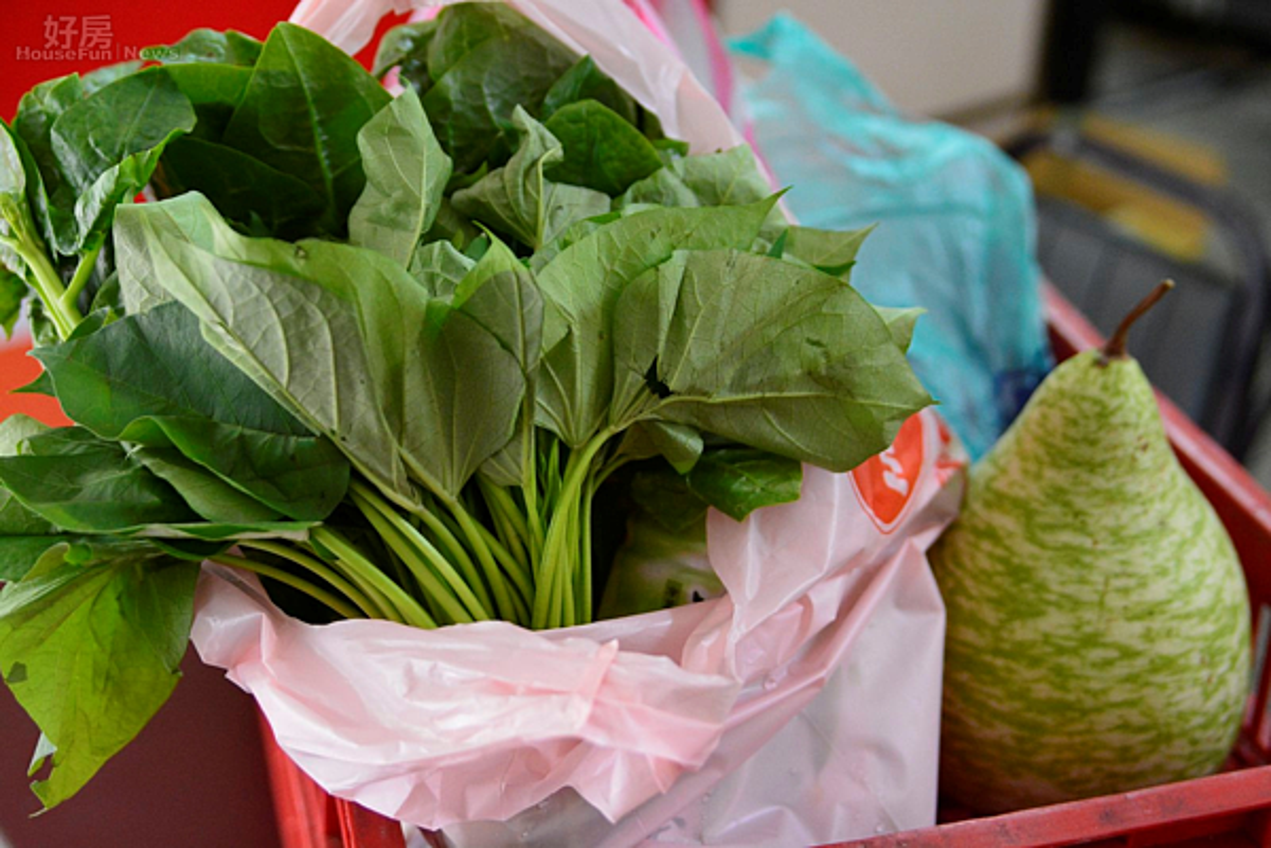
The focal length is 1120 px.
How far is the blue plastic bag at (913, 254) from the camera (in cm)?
100.4
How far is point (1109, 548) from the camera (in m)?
0.58
